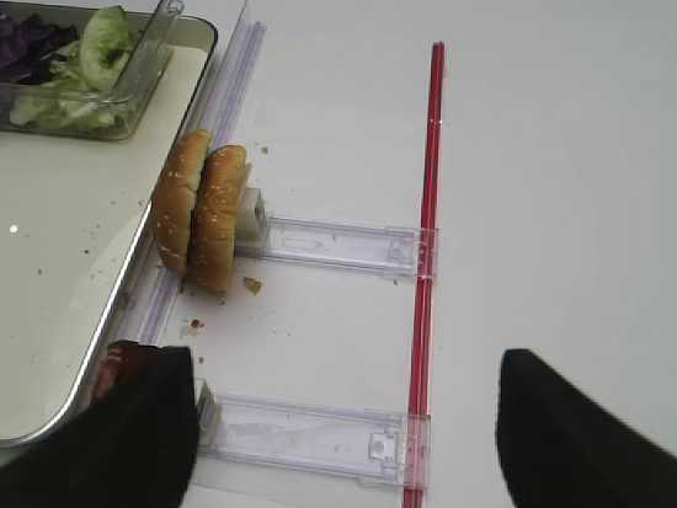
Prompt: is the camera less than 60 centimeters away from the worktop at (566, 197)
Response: Yes.

